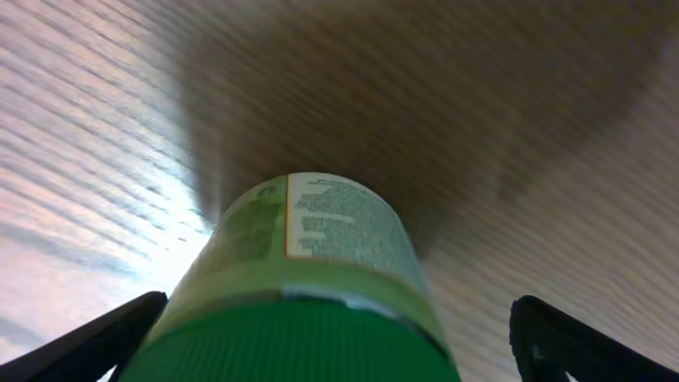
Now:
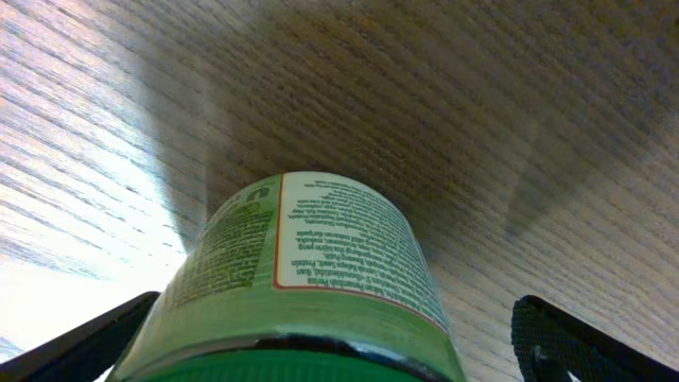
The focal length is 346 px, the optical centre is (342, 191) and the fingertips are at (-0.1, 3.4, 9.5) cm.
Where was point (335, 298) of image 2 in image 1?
[334, 266]
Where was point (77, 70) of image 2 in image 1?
[111, 85]
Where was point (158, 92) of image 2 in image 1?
[180, 104]
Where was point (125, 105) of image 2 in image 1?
[150, 115]
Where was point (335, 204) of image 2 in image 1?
[334, 197]
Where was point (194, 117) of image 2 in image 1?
[210, 125]
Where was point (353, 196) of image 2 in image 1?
[350, 192]
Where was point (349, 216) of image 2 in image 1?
[346, 207]
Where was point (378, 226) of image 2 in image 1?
[370, 216]
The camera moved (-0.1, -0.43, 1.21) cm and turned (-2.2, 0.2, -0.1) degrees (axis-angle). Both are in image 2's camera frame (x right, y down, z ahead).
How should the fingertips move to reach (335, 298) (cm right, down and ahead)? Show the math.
In image 1: (334, 266)
Lens distortion: small
Corrected for the turn = (334, 266) rotated by (2.2, -0.2, 0.1) degrees = (333, 252)
Disparity in y = 252 - 298 = -46 px
Pixels from centre = 252 - 191 = 61 px
Depth = (focal length × move down - pixels from centre × move ahead) / disparity = (346 × (-0.43) - 61 × 1.21) / (-46) = (-148.78 - 73.81) / (-46) = -222.59 / (-46) = 4.8 cm
Right of the camera = (x - centre x) × depth / focal length = (335 - 342) × 4.8 / 346 = -0.1 cm
Down from the camera = (y - centre y) × depth / focal length = (298 - 191) × 4.8 / 346 = 1.5 cm
From the fingertips = (right, down, depth) - fingertips = (-0.1, 1.5, 4.8) - (-0.1, 3.4, 9.5) = (0.0, -1.9, -4.7) cm
Between the fingers? no
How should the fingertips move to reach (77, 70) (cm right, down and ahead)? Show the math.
In image 1: (111, 85)
Lens distortion: small
Corrected for the turn = (111, 85) rotated by (2.2, -0.2, 0.1) degrees = (106, 70)
Disparity in x = 106 - 77 = 29 px
Pixels from centre = 106 - 342 = -236 px
Depth = (focal length × move right - pixels from centre × move ahead) / disparity = (346 × (-0.1) - (-236) × 1.21) / 29 = (-34.6 - (-285.56)) / 29 = 250.96 / 29 = 8.7 cm
Right of the camera = (x - centre x) × depth / focal length = (77 - 342) × 8.7 / 346 = -6.7 cm
Down from the camera = (y - centre y) × depth / focal length = (70 - 191) × 8.7 / 346 = -3.0 cm
From the fingertips = (right, down, depth) - fingertips = (-6.7, -3.0, 8.7) - (-0.1, 3.4, 9.5) = (-6.6, -6.4, -0.8) cm
Between the fingers? no
